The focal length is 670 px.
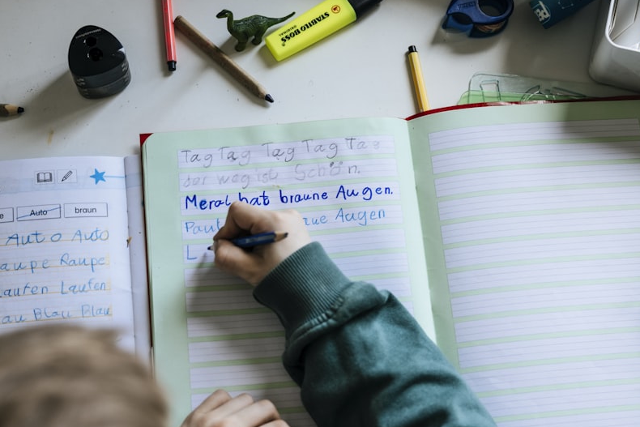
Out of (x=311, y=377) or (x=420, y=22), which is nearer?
(x=311, y=377)

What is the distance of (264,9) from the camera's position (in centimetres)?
83

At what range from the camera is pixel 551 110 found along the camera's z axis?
0.79m

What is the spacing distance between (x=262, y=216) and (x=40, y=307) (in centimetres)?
25

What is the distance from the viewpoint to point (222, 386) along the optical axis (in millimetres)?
687

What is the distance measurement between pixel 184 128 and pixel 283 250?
20 cm

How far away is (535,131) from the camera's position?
2.56 feet

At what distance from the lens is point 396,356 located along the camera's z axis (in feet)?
2.14

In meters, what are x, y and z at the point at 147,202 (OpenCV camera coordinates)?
(-0.19, -0.01, 0.74)

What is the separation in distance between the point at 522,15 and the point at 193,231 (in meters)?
0.48

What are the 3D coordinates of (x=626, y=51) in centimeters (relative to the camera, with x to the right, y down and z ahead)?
(33, -18, 76)

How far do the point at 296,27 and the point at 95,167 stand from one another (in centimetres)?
29

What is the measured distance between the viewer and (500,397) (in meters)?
0.69

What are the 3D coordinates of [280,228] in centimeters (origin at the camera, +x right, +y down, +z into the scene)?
(-4, 2, 70)

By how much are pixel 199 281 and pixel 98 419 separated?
0.34 meters

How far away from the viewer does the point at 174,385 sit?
683 mm

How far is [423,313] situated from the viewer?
720 mm

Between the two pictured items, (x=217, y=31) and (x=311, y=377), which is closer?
(x=311, y=377)

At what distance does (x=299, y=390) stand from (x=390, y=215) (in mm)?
212

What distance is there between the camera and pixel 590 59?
32.8 inches
